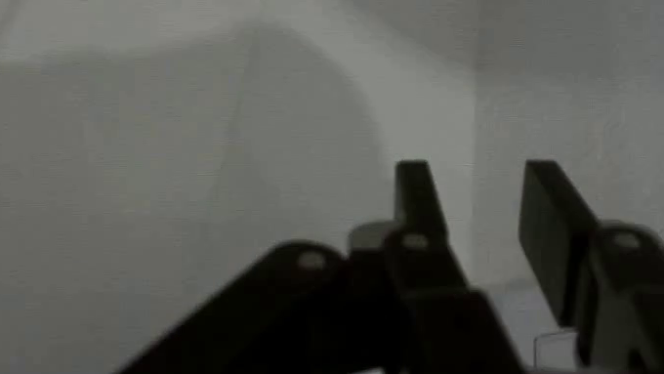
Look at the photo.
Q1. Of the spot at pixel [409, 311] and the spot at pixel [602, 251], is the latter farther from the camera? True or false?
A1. true

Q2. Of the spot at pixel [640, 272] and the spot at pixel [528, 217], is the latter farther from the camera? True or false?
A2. true

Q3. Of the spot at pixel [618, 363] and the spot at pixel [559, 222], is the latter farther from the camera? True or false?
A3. true

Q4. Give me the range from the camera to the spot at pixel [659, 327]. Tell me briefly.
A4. Depth: 9.7 centimetres.

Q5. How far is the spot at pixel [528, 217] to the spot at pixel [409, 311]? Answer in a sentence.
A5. I'd say 7.0 centimetres.

